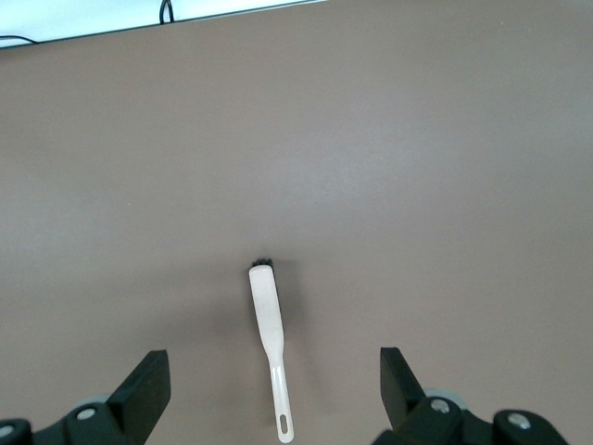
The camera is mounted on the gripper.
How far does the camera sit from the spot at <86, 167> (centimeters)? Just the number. 60.5
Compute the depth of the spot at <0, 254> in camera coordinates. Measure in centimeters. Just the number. 61.4
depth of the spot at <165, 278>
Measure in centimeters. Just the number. 62.0
